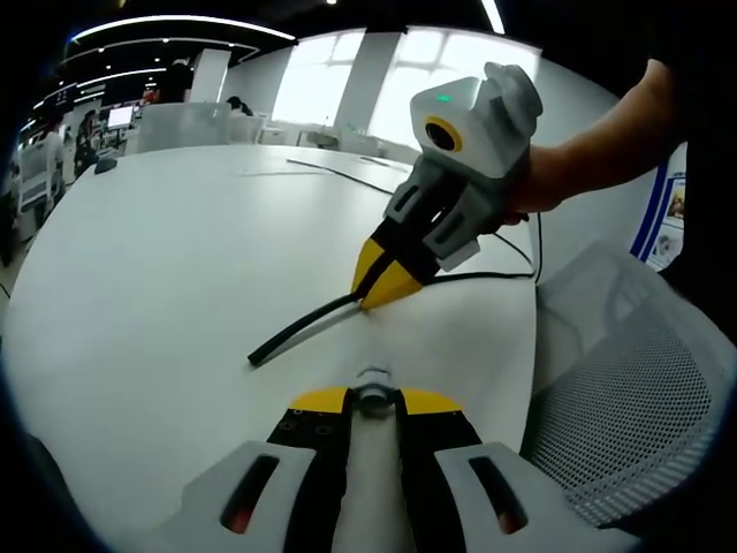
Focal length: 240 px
pixel <335, 407> distance from lens: 90 mm
est. distance pixel <486, 236> to pixel <214, 275>: 585 mm
pixel <486, 236> camera distance: 565 mm
camera range to pixel <214, 275>: 172 mm
